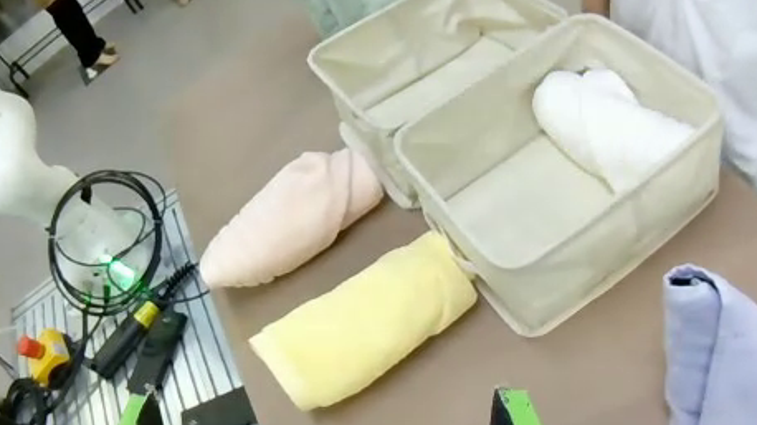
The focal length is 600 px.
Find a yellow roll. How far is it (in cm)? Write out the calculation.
Pixel: (344, 338)
Edge pixels: (278, 380), (460, 269)
Size in the image = sqrt((460 - 278)**2 + (380 - 269)**2) = 213 px
True size ~ 20.8 cm
Distance = focal length * true size / size in the image = 600 * 20.8 / 213 = 58.6 cm
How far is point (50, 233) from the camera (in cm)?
96.1
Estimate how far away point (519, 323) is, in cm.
56.0
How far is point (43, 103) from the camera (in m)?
3.82
